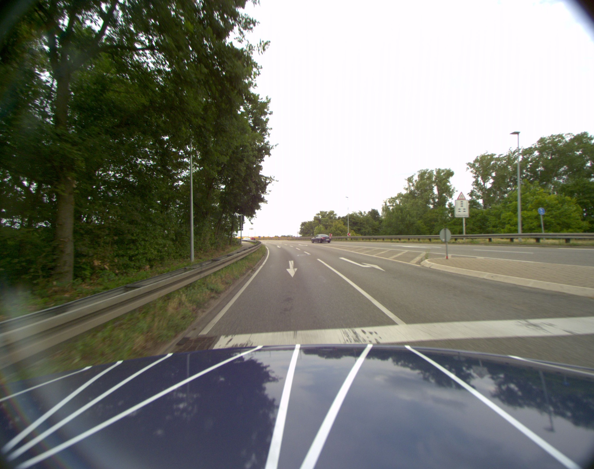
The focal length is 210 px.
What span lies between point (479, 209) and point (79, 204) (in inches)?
2947

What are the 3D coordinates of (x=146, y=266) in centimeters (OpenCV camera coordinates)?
(-624, 134, 891)

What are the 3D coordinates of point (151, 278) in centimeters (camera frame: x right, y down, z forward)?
(-529, 161, 780)

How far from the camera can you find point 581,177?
46.9 meters

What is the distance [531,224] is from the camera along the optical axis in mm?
41298

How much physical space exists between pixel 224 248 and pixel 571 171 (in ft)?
313

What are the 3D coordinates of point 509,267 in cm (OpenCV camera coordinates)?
(742, 115, 732)

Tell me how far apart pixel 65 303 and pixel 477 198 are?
94945 mm

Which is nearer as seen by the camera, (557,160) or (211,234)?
(211,234)

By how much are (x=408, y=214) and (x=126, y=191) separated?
6415 cm

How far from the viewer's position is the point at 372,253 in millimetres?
14851

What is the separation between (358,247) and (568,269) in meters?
14.0

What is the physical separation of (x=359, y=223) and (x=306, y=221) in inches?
612

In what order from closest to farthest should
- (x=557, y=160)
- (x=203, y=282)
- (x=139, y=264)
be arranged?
(x=203, y=282)
(x=139, y=264)
(x=557, y=160)

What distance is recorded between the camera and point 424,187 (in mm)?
67778

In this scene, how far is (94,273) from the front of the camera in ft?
21.8

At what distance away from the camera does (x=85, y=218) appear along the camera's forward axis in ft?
20.3

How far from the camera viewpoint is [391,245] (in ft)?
71.4

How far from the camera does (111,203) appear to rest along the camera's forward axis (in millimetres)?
7522

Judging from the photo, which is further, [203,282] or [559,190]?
[559,190]

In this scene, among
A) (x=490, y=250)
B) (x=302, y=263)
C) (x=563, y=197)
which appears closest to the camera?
(x=302, y=263)

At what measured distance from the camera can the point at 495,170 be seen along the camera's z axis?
61172mm

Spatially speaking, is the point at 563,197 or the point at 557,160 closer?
the point at 563,197
